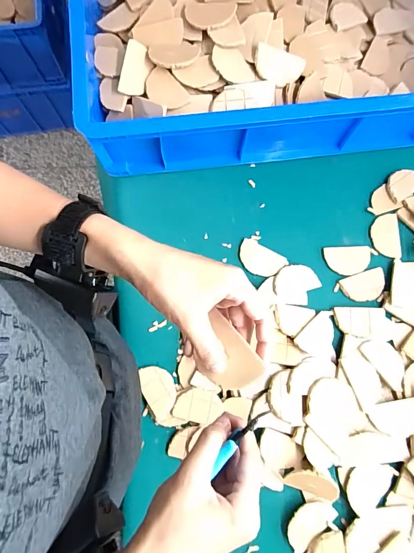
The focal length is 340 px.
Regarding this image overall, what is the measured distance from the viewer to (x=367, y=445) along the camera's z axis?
447 millimetres

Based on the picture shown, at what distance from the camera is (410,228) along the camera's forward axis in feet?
1.739

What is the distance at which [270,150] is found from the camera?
54.2cm

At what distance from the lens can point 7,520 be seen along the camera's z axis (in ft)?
0.537

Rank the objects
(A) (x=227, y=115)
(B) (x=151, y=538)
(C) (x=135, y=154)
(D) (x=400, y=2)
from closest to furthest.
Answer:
(B) (x=151, y=538)
(A) (x=227, y=115)
(C) (x=135, y=154)
(D) (x=400, y=2)

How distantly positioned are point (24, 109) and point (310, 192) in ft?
3.994

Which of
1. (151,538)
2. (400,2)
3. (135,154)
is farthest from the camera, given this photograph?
(400,2)

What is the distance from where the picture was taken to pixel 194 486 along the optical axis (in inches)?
9.06

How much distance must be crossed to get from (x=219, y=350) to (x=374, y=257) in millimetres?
371

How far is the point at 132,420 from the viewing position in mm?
363

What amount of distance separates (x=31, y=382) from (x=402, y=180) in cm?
57.6

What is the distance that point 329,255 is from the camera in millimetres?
517

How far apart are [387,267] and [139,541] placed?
1.544 feet

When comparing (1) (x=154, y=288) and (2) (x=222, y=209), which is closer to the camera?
(1) (x=154, y=288)

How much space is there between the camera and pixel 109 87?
474mm

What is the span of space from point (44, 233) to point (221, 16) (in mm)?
398

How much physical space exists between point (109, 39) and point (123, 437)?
0.526 m

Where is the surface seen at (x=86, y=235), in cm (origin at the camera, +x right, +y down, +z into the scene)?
(-9.2, -3.1, 25.9)

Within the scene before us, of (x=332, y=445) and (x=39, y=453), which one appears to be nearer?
(x=39, y=453)

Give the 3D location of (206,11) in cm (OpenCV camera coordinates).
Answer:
(0.0, -36.1, 46.5)

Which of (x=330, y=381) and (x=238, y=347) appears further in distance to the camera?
(x=330, y=381)

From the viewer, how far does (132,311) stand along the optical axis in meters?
0.483

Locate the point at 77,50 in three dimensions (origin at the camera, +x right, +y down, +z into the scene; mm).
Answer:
(-163, -285, 430)
